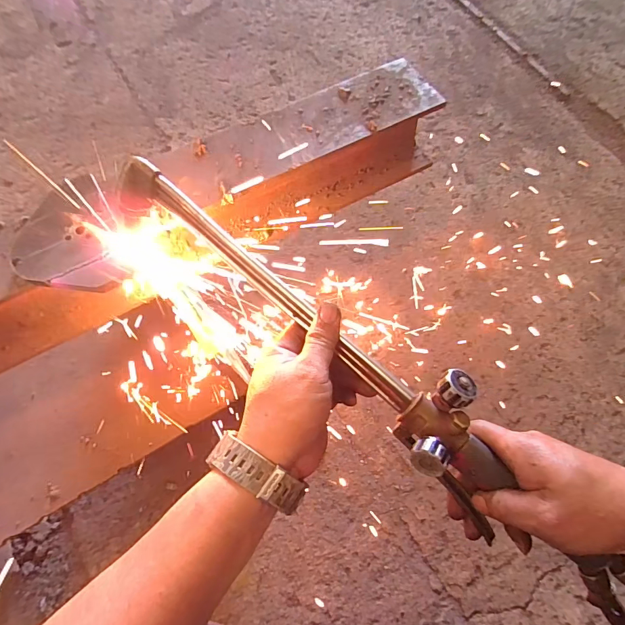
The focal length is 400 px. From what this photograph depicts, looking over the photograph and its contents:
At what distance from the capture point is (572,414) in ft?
2.253

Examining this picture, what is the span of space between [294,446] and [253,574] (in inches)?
19.89

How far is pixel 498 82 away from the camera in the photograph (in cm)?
109.5

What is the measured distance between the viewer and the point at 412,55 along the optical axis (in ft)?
3.854

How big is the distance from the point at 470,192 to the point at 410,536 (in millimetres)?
769

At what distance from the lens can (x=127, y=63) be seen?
120.1 cm

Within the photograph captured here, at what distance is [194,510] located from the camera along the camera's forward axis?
25.2 cm

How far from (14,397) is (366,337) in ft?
1.936

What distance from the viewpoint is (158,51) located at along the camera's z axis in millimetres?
1226

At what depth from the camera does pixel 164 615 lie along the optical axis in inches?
8.88

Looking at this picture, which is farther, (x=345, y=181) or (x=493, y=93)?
(x=493, y=93)

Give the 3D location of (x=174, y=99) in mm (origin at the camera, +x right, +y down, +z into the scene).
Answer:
(-343, -532, 1135)

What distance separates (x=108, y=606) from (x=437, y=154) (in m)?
1.052

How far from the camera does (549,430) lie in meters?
0.676

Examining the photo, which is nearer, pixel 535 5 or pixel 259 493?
pixel 259 493

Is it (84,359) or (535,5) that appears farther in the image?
(535,5)

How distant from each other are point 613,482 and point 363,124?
0.448 meters

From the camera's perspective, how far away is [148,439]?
594 millimetres

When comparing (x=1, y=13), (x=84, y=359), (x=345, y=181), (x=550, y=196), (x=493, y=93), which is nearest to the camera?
(x=345, y=181)

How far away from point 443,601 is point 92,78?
57.01 inches

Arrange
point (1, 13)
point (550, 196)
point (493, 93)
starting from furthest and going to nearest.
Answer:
point (1, 13) > point (493, 93) > point (550, 196)

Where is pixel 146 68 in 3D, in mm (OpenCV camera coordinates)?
(-428, -634, 1192)

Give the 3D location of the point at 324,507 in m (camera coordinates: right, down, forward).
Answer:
(0.023, 0.347, 0.665)
